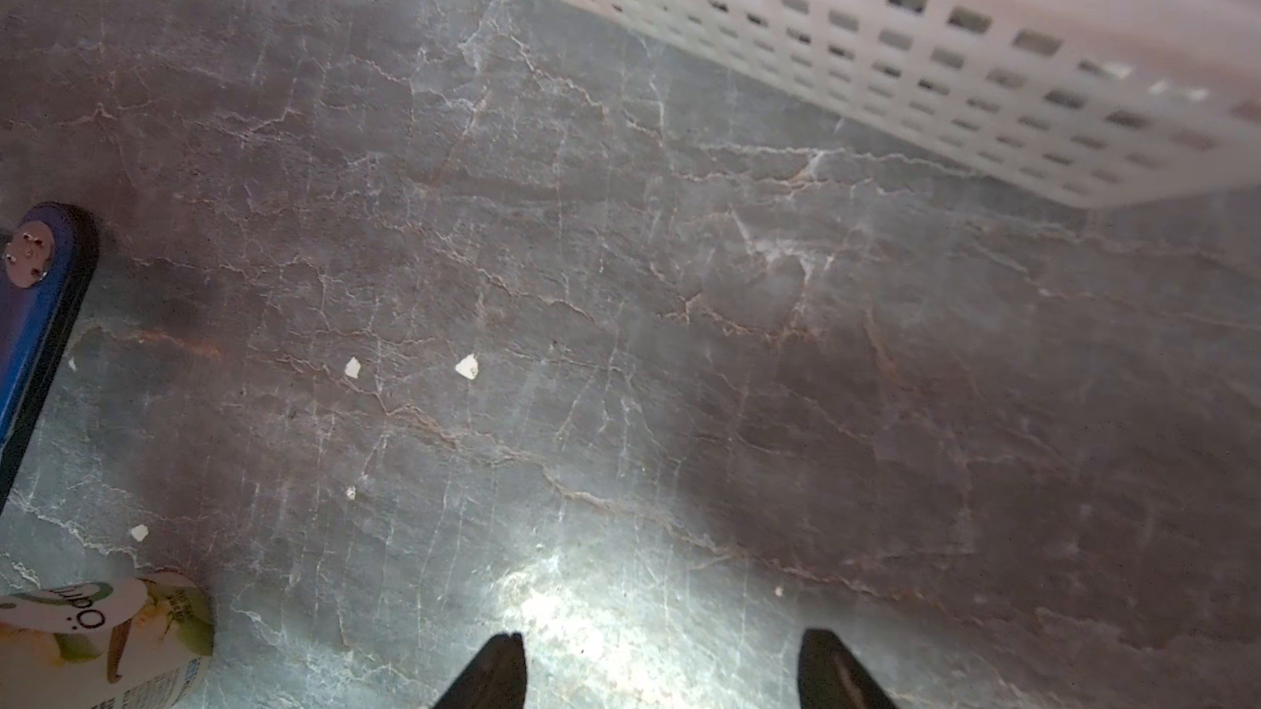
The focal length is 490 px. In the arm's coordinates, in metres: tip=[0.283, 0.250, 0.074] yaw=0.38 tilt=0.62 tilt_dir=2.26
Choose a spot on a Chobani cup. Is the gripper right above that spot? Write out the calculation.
Chobani cup: pixel (100, 652)
Where the gripper would land: (700, 579)
Error right in the picture ≈ -0.187 m
Error up in the picture ≈ -0.023 m
Picture right, in the arm's axes = (cos(yaw), sin(yaw)) = (cos(0.38), sin(0.38)) = (0.929, 0.371)
Picture up, in the arm's axes = (-sin(yaw), cos(yaw)) = (-0.371, 0.929)
Move = error right × picture right + error up × picture up = -0.187 × (0.929, 0.371) + (-0.023) × (-0.371, 0.929) = (-0.165, -0.091) m
Target = tip + move = (0.283, 0.250) + (-0.165, -0.091) = (0.118, 0.159) m
Distance to move = √((-0.165)² + (-0.091)²) = 0.188 m
Lined up (within 0.02 m)? 0.188 ≥ 0.02, so no
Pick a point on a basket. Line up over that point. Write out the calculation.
Basket: pixel (1114, 78)
Where the gripper would land: (700, 579)
Error right in the picture ≈ 0.079 m
Error up in the picture ≈ 0.095 m
Picture right, in the arm's axes = (cos(yaw), sin(yaw)) = (cos(0.38), sin(0.38)) = (0.929, 0.371)
Picture up, in the arm's axes = (-sin(yaw), cos(yaw)) = (-0.371, 0.929)
Move = error right × picture right + error up × picture up = 0.079 × (0.929, 0.371) + 0.095 × (-0.371, 0.929) = (0.038, 0.118) m
Target = tip + move = (0.283, 0.250) + (0.038, 0.118) = (0.321, 0.368) m
Distance to move = √(0.038² + 0.118²) = 0.124 m
Lined up to begin with (within 0.02 m)? 0.124 ≥ 0.02, so no
